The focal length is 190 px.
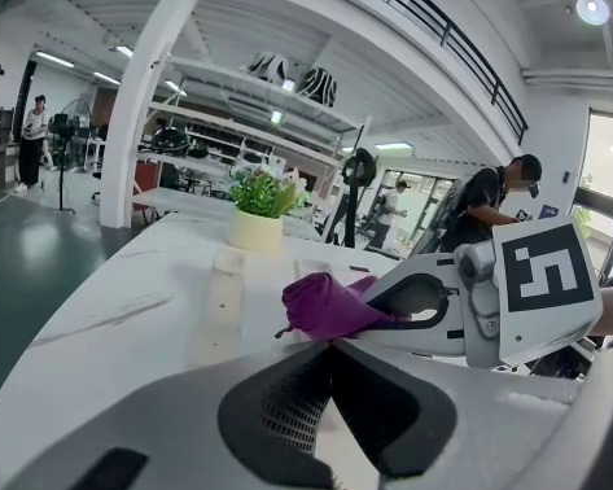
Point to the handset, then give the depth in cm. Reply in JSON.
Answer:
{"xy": [226, 289], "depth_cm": 24.0}

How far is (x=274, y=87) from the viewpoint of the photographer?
1.409m

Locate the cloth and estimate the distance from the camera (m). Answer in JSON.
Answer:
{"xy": [323, 305], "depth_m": 0.167}

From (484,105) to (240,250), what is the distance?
312.1 cm

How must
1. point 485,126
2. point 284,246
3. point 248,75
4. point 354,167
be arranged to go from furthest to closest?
point 485,126 > point 248,75 > point 354,167 > point 284,246

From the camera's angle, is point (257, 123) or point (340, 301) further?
point (257, 123)

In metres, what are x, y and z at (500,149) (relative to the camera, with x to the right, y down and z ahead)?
(2.842, -1.438, 1.910)

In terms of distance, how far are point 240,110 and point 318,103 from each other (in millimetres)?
4141

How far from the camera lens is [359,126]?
1.669 metres

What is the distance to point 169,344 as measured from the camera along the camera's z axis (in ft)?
0.554

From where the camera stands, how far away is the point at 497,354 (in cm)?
8.8

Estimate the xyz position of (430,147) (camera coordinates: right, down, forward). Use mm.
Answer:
(2544, -2061, 3327)

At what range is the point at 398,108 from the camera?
2552 mm

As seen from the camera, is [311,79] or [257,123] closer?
[311,79]

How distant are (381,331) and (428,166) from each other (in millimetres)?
5025

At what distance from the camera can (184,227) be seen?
1.387 feet

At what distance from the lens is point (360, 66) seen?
1.894 meters

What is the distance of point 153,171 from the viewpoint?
6.031 feet

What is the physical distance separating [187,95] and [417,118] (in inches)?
210.54
